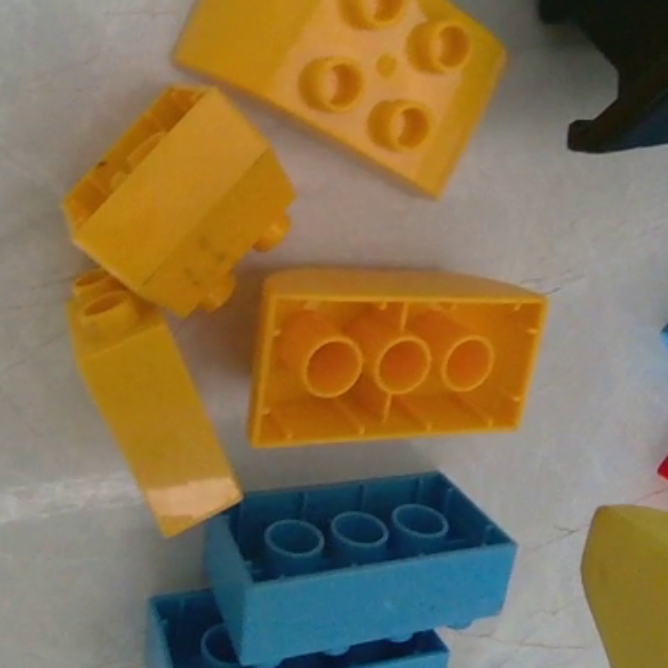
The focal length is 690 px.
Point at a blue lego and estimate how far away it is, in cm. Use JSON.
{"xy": [300, 587], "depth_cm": 13.6}
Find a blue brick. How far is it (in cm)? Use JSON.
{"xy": [191, 658], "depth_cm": 15.6}
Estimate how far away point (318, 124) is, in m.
0.125
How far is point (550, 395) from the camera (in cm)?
18.7
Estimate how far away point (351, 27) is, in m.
0.122
